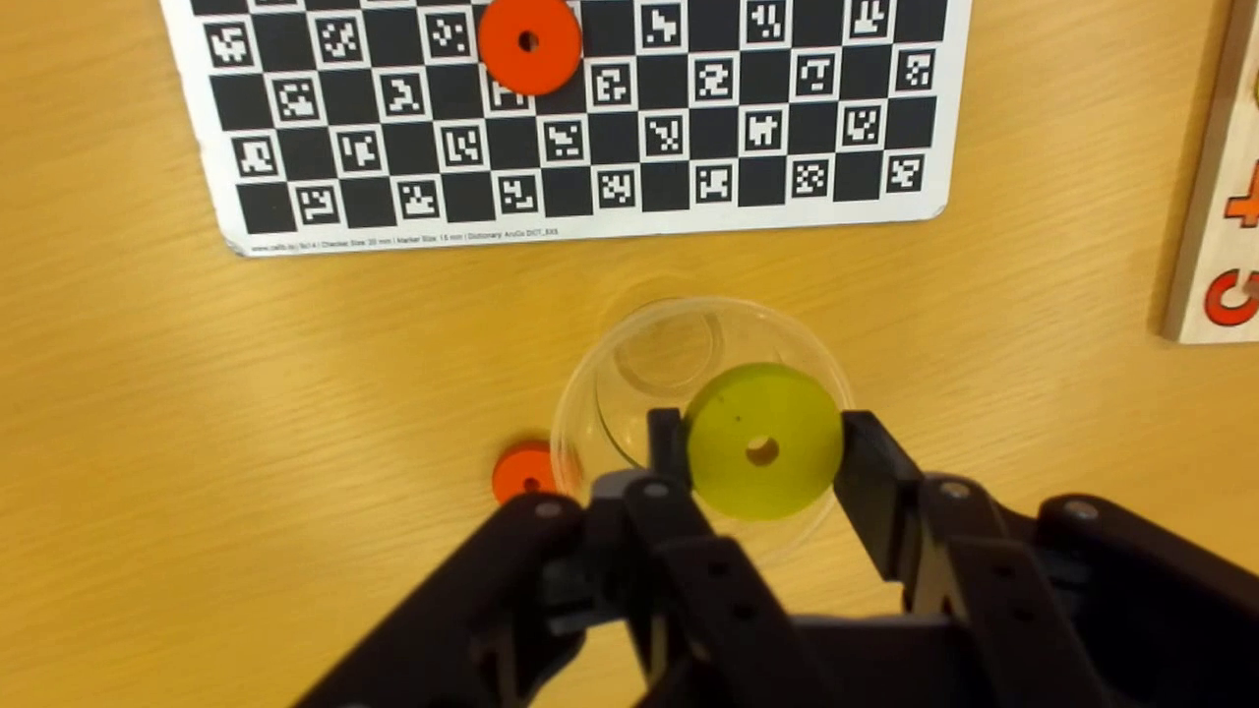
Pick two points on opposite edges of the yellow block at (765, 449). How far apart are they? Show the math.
True span ≈ 3.8 cm
Endpoints: (757, 363), (772, 519)
Span in the image = √((772 − 757)² + (519 − 363)²) = 157 px
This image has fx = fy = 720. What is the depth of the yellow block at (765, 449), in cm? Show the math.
Distance from the camera = focal length × true span / span in the image = 720 × 3.8 / 157 = 17.4 cm
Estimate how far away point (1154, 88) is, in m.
0.301
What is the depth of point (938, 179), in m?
0.300
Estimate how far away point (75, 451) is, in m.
0.324
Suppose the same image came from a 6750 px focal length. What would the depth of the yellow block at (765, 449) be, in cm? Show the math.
Distance from the camera = focal length × true span / span in the image = 6750 × 3.8 / 157 = 163.4 cm
